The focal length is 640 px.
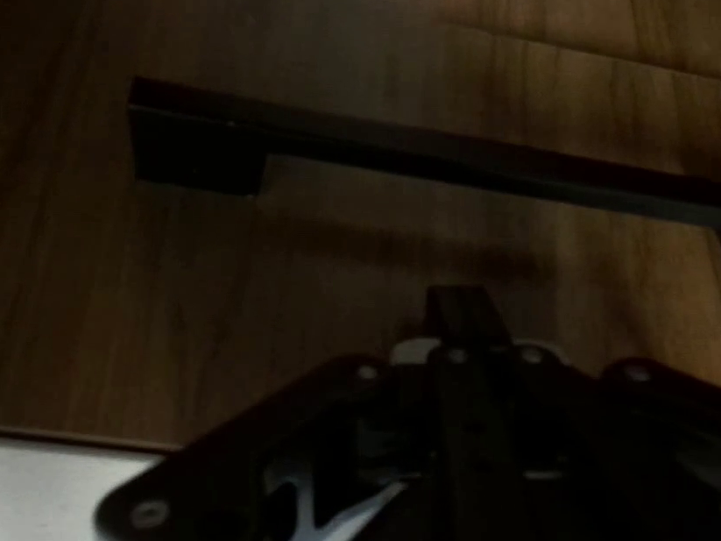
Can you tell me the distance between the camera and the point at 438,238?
203 mm

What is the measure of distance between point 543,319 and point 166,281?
111mm

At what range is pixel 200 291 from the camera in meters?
0.178

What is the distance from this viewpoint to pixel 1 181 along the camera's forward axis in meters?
0.181

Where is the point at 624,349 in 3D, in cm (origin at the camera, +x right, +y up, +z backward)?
(7.9, -2.4, -19.7)

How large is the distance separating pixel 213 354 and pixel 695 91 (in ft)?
0.737

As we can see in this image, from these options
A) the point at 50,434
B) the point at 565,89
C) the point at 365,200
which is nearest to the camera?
the point at 50,434

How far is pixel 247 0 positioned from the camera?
0.240m

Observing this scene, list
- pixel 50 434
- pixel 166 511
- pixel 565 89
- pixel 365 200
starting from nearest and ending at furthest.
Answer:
pixel 166 511
pixel 50 434
pixel 365 200
pixel 565 89

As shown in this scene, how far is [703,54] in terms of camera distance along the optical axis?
28.4 centimetres

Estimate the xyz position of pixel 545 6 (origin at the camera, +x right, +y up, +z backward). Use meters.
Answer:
(0.079, 0.113, -0.277)

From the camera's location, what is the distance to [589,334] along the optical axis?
197 millimetres

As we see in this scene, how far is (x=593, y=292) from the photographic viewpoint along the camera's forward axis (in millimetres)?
205

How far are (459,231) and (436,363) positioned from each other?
0.290ft

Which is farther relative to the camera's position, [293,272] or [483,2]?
[483,2]

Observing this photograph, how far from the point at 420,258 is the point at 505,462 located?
112mm

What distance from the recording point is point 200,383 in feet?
0.546

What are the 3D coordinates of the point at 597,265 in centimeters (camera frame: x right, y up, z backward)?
(7.6, 0.2, -21.1)

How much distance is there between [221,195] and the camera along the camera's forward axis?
0.635 ft

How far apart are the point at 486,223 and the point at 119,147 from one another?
11.8cm

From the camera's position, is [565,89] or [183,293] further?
[565,89]

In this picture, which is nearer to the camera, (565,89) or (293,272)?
(293,272)
